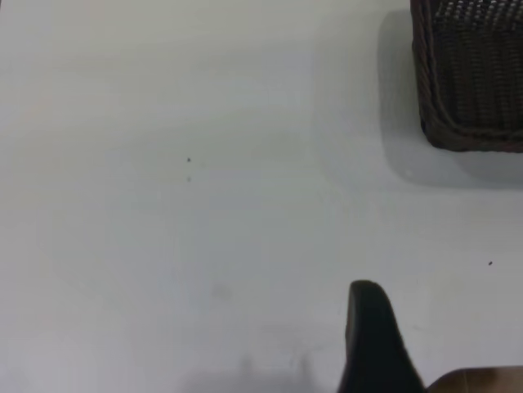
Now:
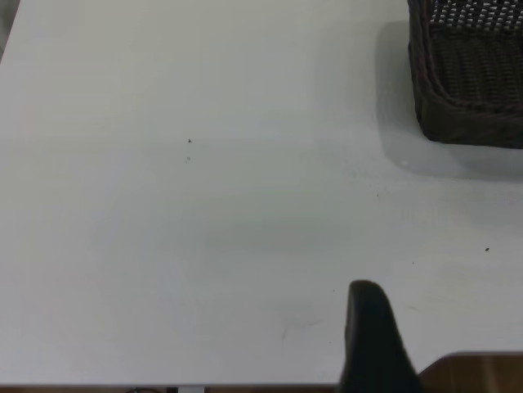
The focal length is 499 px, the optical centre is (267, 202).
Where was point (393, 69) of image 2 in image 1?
[397, 67]
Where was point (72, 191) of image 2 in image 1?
[76, 220]
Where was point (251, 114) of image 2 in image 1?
[250, 126]
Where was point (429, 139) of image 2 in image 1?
[434, 146]
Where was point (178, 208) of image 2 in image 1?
[182, 233]
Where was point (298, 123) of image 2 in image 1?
[299, 134]
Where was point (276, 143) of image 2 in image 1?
[278, 158]
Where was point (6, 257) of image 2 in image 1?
[19, 291]
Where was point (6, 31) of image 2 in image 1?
out of view
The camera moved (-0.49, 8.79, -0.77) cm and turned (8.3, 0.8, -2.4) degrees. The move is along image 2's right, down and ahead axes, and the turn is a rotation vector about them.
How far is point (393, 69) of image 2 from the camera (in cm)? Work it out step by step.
In image 1: (397, 67)
Lens distortion: small
Corrected for the turn = (397, 67) rotated by (-8.3, -0.8, 2.4) degrees = (390, 148)
Parallax in y = 148 - 69 = 79 px
Pixels from centre = 148 - 202 = -54 px
Depth = (focal length × move down - pixels from centre × move ahead) / parallax = (499 × 8.79 - (-54) × (-0.77)) / 79 = (4386.21 - 41.58) / 79 = 4344.63 / 79 = 55.0 cm
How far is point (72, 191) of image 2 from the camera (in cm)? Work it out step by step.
In image 1: (76, 220)
Lens distortion: small
Corrected for the turn = (76, 220) rotated by (-8.3, -0.8, 2.4) degrees = (63, 285)
Parallax in y = 285 - 191 = 94 px
Pixels from centre = 285 - 202 = 83 px
Depth = (focal length × move down - pixels from centre × move ahead) / parallax = (499 × 8.79 - 83 × (-0.77)) / 94 = (4386.21 - (-63.91)) / 94 = 4450.12 / 94 = 47.3 cm
